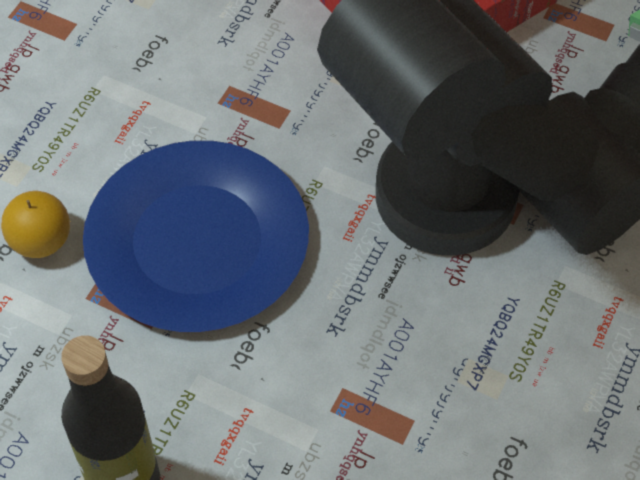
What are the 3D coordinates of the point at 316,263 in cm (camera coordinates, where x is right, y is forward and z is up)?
(-0.3, 123.9, -2.1)

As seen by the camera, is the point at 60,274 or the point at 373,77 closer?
the point at 373,77

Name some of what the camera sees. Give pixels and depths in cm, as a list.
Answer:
- plate [195,236]: 124.9 cm

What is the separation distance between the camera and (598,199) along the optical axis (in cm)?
116.6

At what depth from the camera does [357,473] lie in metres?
1.133

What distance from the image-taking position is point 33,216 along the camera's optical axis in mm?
1200

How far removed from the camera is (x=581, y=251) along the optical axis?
1.215 m

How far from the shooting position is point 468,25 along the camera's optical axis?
108.6 centimetres

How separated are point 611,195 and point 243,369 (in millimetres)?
350

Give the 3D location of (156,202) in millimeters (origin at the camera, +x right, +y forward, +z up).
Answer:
(-152, 1269, 35)

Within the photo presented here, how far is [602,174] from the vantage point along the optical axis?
117.0cm

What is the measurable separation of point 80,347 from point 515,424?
40.6 centimetres

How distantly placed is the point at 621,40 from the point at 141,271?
540 millimetres

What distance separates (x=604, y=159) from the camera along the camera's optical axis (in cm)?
117.8

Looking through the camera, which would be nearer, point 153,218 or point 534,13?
point 153,218

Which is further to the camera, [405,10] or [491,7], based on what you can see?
[491,7]

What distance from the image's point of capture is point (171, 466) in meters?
1.136

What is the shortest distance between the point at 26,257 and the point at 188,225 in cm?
15.0
